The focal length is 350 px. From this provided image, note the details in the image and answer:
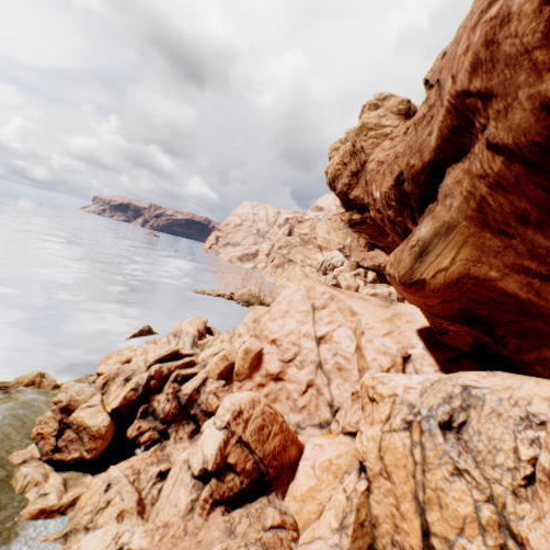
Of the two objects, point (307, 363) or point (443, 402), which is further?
point (307, 363)

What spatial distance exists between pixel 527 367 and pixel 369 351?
667cm

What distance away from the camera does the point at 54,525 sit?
1393cm

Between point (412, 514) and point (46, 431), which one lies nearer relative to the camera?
point (412, 514)

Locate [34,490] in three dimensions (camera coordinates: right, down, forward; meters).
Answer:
(-9.41, 8.36, 14.71)

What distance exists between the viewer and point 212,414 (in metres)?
19.4

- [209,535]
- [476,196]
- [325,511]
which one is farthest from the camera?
[325,511]

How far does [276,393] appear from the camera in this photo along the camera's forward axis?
64.1 feet

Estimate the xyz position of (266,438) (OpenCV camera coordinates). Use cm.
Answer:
(-30, 644, 1452)

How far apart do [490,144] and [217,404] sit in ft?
56.1

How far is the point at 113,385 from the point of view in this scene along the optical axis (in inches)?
844

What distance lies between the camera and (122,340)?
3444cm

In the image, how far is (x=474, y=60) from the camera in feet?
28.4

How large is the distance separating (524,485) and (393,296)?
235 ft

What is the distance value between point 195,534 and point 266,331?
9957 mm

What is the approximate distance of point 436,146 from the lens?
36.5 feet

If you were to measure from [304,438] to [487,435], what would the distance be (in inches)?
372

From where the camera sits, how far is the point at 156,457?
16929mm

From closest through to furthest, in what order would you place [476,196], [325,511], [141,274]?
[476,196] → [325,511] → [141,274]

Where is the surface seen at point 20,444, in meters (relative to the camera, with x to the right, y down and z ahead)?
(-11.54, 7.59, 16.89)

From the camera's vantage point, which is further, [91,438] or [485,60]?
[91,438]

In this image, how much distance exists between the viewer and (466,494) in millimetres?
9425

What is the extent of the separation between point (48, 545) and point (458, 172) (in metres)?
18.6
